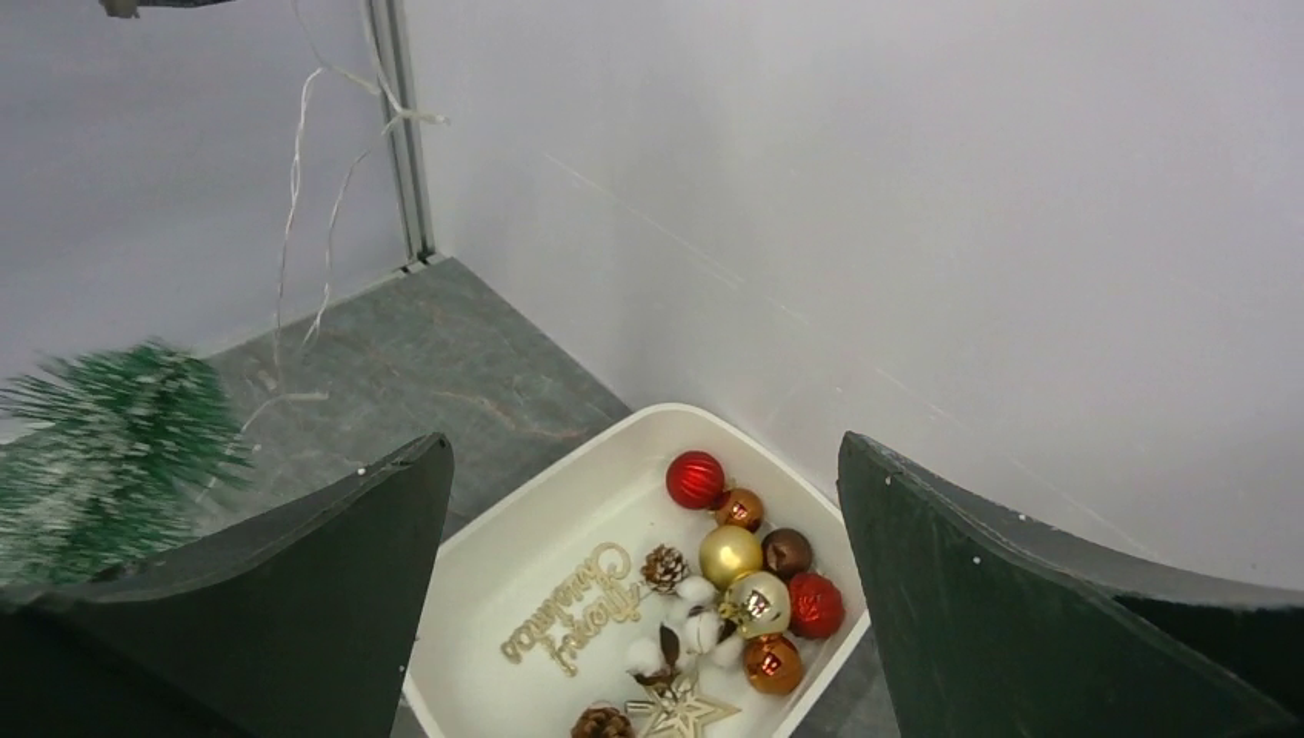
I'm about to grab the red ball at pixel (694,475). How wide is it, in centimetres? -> I'd estimate 5.6 cm.
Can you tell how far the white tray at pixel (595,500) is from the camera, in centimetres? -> Approximately 64.4 cm.
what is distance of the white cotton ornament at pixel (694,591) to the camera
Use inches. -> Around 22.2 in.
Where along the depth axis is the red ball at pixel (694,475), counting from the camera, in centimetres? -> Its depth is about 63.3 cm.
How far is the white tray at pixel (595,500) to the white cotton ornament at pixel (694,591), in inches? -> About 5.3 in.
